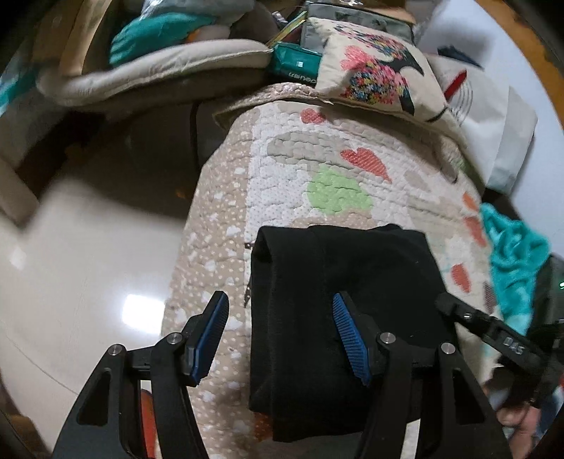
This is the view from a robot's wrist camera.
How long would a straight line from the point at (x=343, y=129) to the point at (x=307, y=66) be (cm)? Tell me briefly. I'd say 18.2 cm.
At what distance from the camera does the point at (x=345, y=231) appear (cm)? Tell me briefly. Looks like 15.6 cm.
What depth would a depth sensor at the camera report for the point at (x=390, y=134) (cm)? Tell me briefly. It's about 37.8 cm away.
